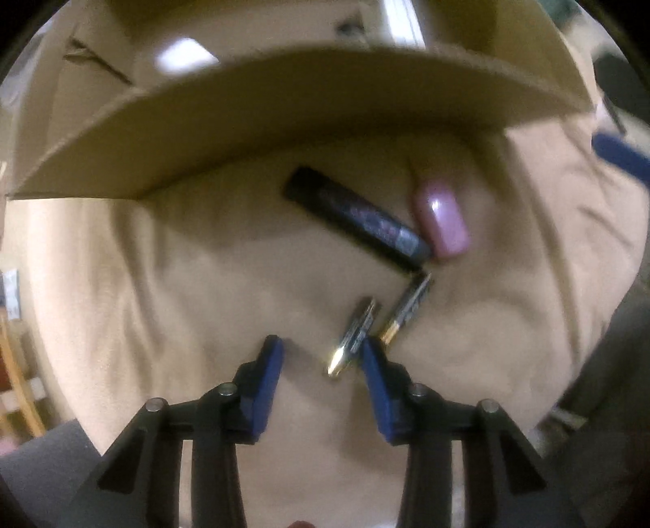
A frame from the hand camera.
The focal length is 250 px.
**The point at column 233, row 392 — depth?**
2.8 inches

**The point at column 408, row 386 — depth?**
3.0 inches

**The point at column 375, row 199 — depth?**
4.9 inches

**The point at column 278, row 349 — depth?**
4.3 inches

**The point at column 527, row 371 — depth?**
4.9 inches

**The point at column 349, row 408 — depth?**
4.7 inches

